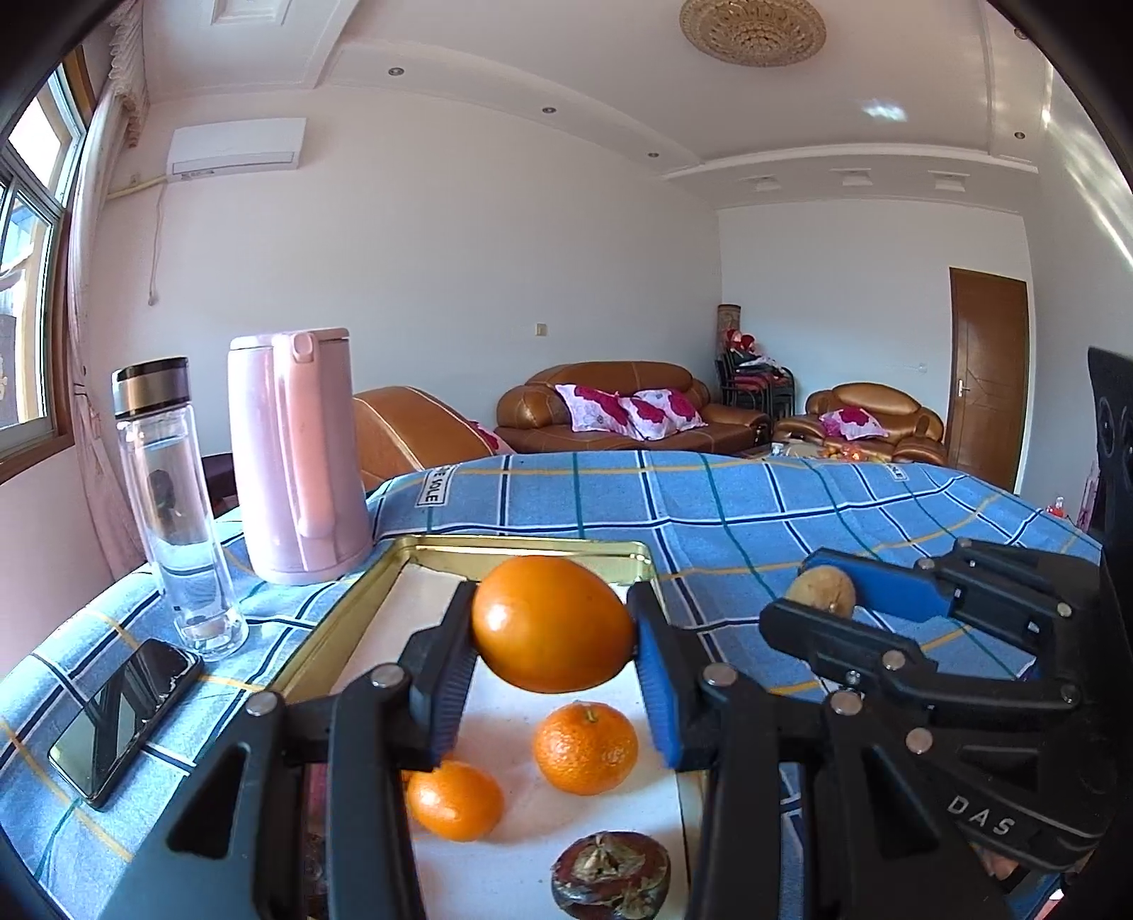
### Could you estimate how far the large orange at 552,623 is from the camera?
9.3 centimeters.

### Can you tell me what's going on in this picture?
A black gripper with blue pads holds an orange fruit above a tray with more fruit on a table with a checked cloth, in a living room with brown sofas.

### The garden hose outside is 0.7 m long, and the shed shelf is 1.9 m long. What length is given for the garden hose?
0.7 m

### How wide must the gripper open to fit around the large orange at 552,623?
3.9 centimeters.

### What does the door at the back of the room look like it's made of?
The door looks like it's made of brown wood.

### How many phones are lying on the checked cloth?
There is one phone on the cloth.

